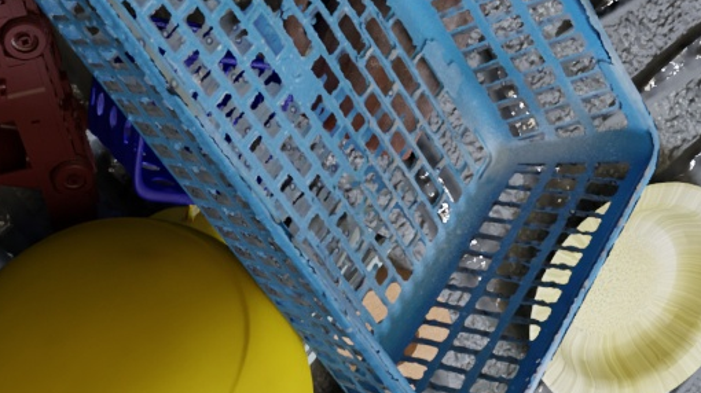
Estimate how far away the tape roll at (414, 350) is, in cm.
90.1
